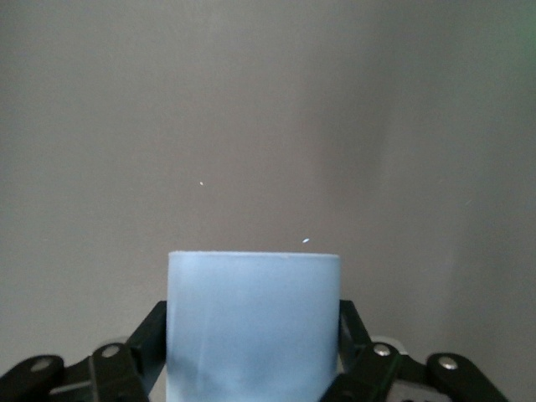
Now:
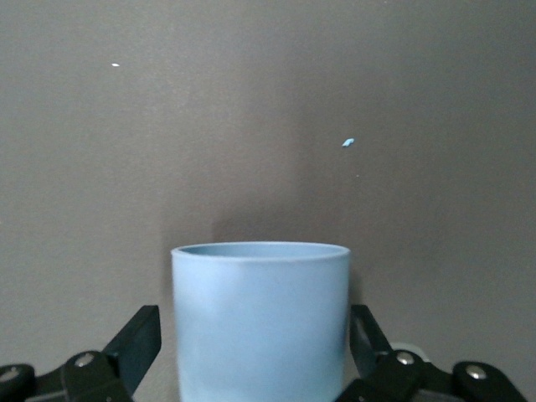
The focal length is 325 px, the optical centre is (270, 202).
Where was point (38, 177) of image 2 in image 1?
[155, 233]
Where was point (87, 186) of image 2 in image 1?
[178, 242]
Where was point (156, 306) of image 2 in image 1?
on the gripper
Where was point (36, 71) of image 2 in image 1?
[157, 180]
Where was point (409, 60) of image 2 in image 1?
[342, 205]
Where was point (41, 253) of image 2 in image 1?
[155, 269]
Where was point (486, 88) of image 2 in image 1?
[375, 225]
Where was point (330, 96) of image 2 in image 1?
[300, 217]
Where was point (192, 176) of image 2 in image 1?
[228, 245]
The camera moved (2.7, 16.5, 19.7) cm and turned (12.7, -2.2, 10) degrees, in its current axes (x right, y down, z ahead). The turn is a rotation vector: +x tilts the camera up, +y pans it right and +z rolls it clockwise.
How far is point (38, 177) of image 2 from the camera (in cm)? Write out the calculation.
Same point in image 1: (155, 233)
Lens distortion: small
Without the rotation = (155, 233) rotated by (-12.7, 2.2, -10) degrees = (177, 327)
Parallax in y = 327 - 177 = 150 px
Pixels from centre = 327 - 202 = 125 px
Depth = (focal length × move down - pixels from centre × move ahead) / parallax = (325 × 16.5 - 125 × 19.7) / 150 = (5362.5 - 2462.5) / 150 = 2900 / 150 = 19.3 cm
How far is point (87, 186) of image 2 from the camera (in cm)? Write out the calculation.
Same point in image 1: (178, 242)
Lens distortion: small
Without the rotation = (178, 242) rotated by (-12.7, 2.2, -10) degrees = (202, 333)
Parallax in y = 333 - 186 = 147 px
Pixels from centre = 333 - 202 = 131 px
Depth = (focal length × move down - pixels from centre × move ahead) / parallax = (325 × 16.5 - 131 × 19.7) / 147 = (5362.5 - 2580.7) / 147 = 2781.8 / 147 = 18.9 cm
